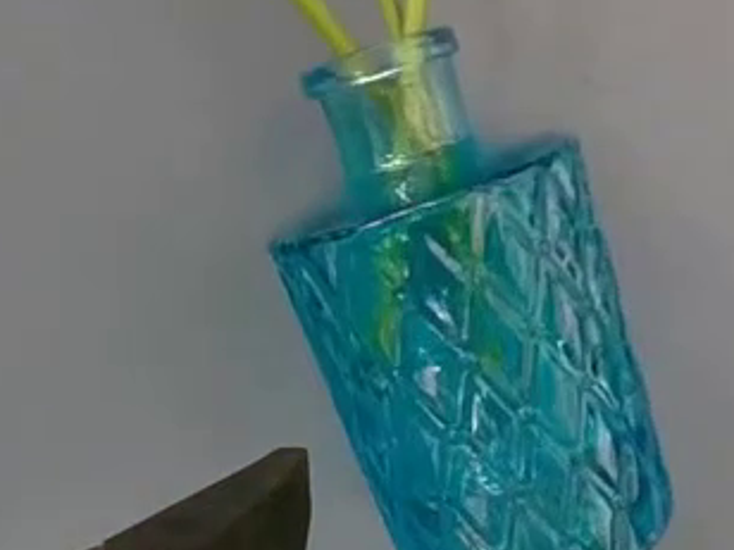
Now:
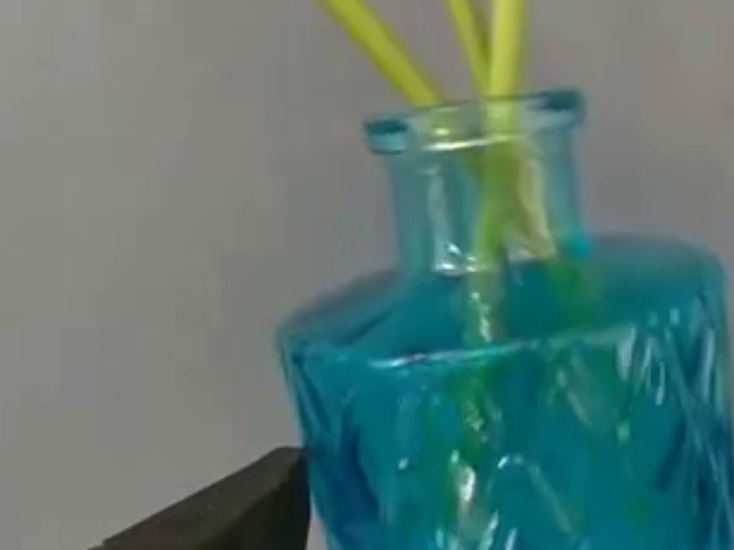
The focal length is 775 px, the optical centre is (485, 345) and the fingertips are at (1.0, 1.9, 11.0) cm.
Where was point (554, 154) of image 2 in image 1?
[443, 76]
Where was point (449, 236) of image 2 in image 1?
[379, 145]
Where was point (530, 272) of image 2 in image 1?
[442, 158]
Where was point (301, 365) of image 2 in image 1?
[289, 254]
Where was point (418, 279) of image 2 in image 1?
[362, 179]
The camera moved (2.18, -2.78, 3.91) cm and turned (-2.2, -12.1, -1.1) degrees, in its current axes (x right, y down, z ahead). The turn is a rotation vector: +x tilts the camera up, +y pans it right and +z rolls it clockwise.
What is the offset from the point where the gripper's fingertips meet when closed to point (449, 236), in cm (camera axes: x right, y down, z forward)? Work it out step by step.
Same point in image 1: (379, 145)
Lens distortion: small
Corrected for the turn = (379, 145) rotated by (2.2, 12.1, 1.1) degrees = (547, 114)
Parallax in y = 114 - 236 = -122 px
Pixels from centre = 114 - 345 = -231 px
Depth = (focal length × move down - pixels from centre × move ahead) / parallax = (775 × (-2.78) - (-231) × 3.91) / (-122) = (-2154.5 - (-903.21)) / (-122) = -1251.29 / (-122) = 10.3 cm
Right of the camera = (x - centre x) × depth / focal length = (449 - 485) × 10.3 / 775 = -0.5 cm
Down from the camera = (y - centre y) × depth / focal length = (236 - 345) × 10.3 / 775 = -1.4 cm
Offset = (right, down, depth) - fingertips = (-0.5, -1.4, 10.3) - (1.0, 1.9, 11.0) = (-1.5, -3.3, -0.7) cm
Would the fingertips close on that exact spot? no
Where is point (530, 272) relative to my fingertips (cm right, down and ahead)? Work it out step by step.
Same point in image 1: (442, 158)
Lens distortion: small
Corrected for the turn = (442, 158) rotated by (2.2, 12.1, 1.1) degrees = (611, 125)
Parallax in y = 125 - 272 = -147 px
Pixels from centre = 125 - 345 = -220 px
Depth = (focal length × move down - pixels from centre × move ahead) / parallax = (775 × (-2.78) - (-220) × 3.91) / (-147) = (-2154.5 - (-860.2)) / (-147) = -1294.3 / (-147) = 8.8 cm
Right of the camera = (x - centre x) × depth / focal length = (530 - 485) × 8.8 / 775 = 0.5 cm
Down from the camera = (y - centre y) × depth / focal length = (272 - 345) × 8.8 / 775 = -0.8 cm
Offset = (right, down, depth) - fingertips = (0.5, -0.8, 8.8) - (1.0, 1.9, 11.0) = (-0.5, -2.7, -2.2) cm
Would the fingertips close on that exact spot? no
